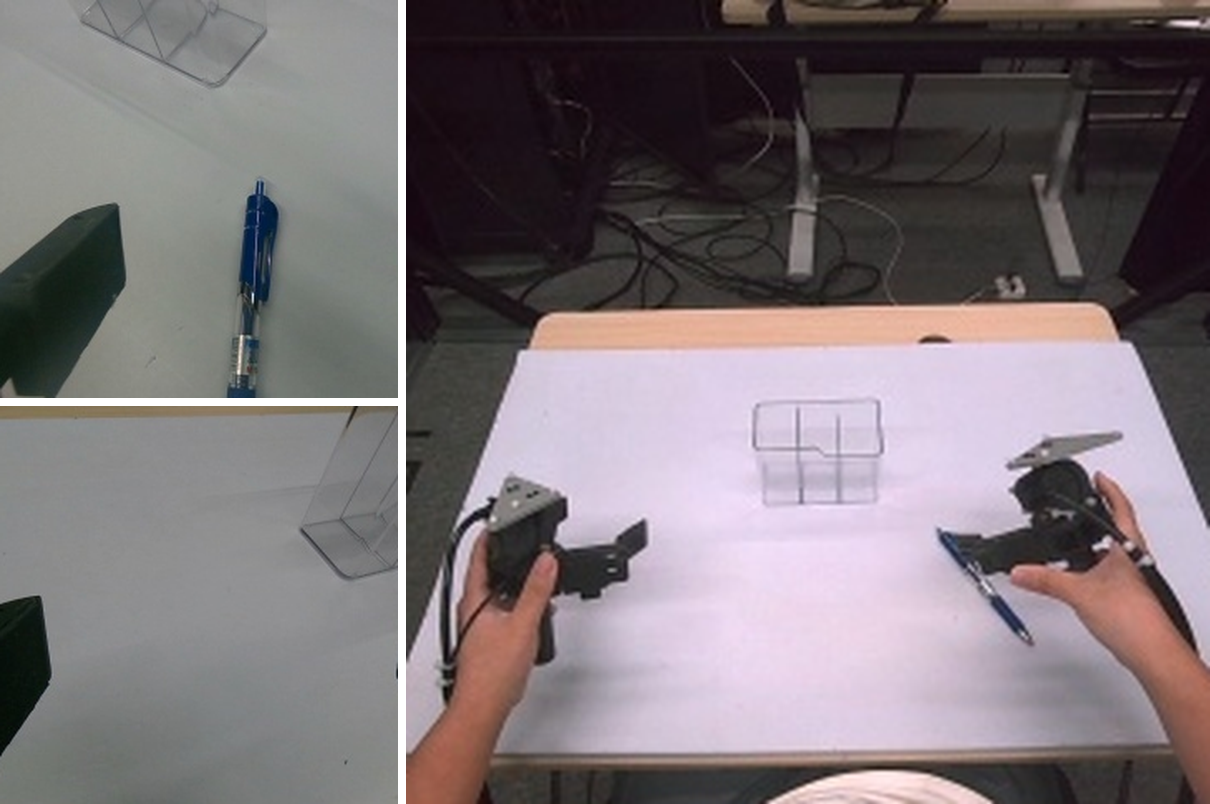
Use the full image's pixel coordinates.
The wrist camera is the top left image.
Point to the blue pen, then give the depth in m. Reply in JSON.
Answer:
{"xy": [257, 266], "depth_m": 0.165}

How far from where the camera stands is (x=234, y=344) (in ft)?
0.517

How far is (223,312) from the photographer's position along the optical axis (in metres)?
0.165

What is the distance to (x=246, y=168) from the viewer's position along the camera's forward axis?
0.631 feet

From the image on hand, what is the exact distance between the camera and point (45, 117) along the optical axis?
0.775ft

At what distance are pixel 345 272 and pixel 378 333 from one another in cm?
2.9

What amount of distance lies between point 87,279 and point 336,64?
0.192 metres

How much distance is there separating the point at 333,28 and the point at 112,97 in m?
0.146

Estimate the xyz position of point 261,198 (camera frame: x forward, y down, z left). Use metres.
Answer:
(0.177, 0.000, -0.031)

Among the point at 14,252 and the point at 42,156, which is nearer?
the point at 14,252

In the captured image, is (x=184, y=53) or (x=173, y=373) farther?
(x=184, y=53)

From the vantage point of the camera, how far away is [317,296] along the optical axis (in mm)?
159

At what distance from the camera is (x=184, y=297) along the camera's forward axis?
0.564 feet

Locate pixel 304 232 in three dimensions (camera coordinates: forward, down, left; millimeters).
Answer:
(172, 17, -52)

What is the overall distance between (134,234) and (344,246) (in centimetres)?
10.4

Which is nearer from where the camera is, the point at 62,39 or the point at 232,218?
the point at 232,218

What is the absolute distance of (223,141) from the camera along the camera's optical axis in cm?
20.2

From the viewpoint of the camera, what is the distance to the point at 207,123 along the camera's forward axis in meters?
0.209
